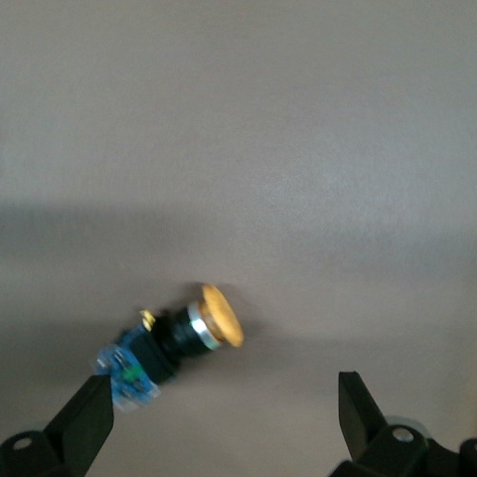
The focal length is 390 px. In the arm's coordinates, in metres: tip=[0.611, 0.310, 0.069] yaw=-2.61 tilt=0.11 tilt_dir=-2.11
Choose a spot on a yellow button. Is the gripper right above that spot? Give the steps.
Yellow button: at (174, 343)
Where the gripper would land: (222, 345)
Gap right in the picture ≈ -0.026 m
Gap up in the picture ≈ 0.001 m
Picture right, in the arm's axes = (cos(yaw), sin(yaw)) = (cos(-2.61), sin(-2.61)) = (-0.862, -0.507)
Picture up, in the arm's axes = (-sin(yaw), cos(yaw)) = (0.507, -0.862)
Move = gap right * picture right + gap up * picture up = -0.026 * (-0.862, -0.507) + 0.001 * (0.507, -0.862) = (0.023, 0.012) m
New position = tip + move = (0.611, 0.310) + (0.023, 0.012) = (0.634, 0.322) m
Distance to move = sqrt(0.023^2 + 0.012^2) = 0.026 m
Lined up (within 0.02 m)? 0.026 >= 0.02, so no
